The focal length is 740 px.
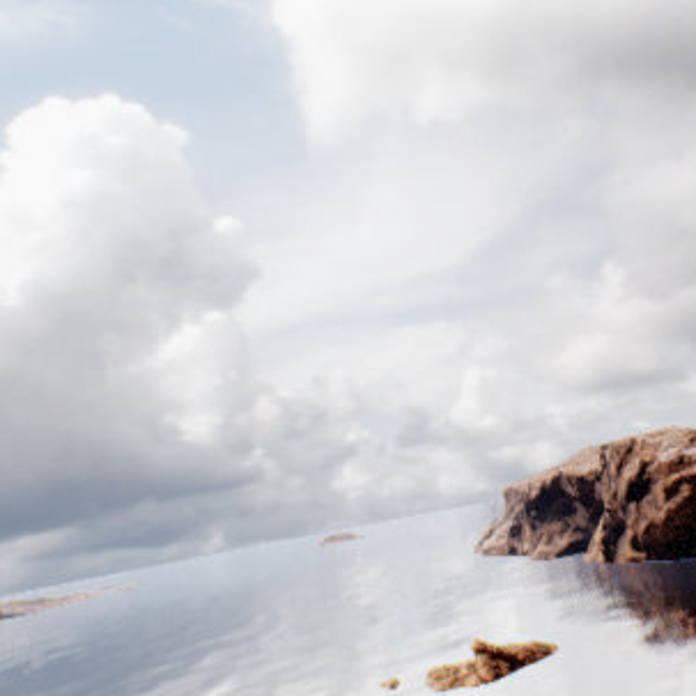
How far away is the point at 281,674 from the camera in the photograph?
240ft

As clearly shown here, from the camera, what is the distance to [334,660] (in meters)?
73.7

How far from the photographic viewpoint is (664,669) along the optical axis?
4617cm

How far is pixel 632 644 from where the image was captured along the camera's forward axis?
5384cm

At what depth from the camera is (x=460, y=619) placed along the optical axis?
7994 cm

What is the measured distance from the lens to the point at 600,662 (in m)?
51.2

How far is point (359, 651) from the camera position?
75247 mm

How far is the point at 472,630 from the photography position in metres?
72.6
